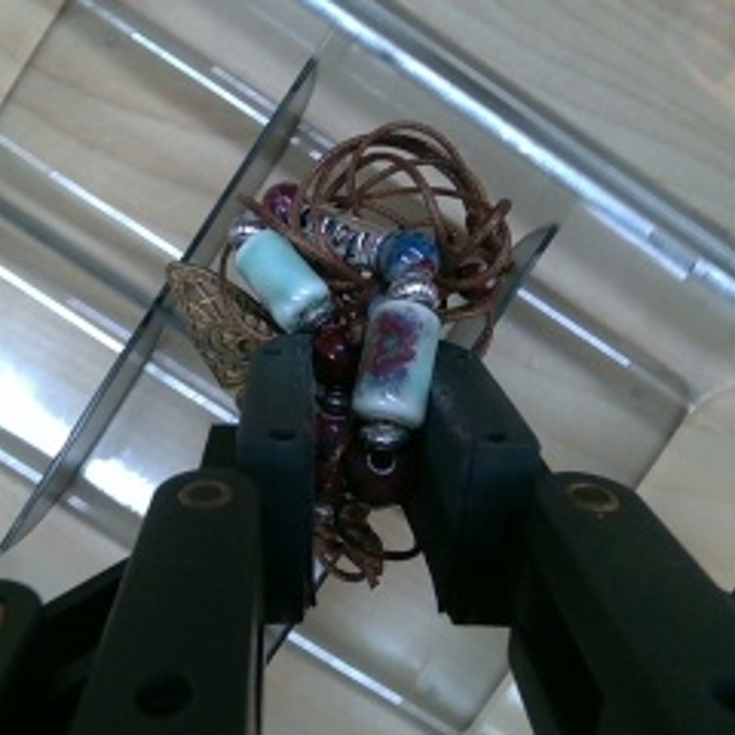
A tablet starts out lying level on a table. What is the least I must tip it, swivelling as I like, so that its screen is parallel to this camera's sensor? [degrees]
8
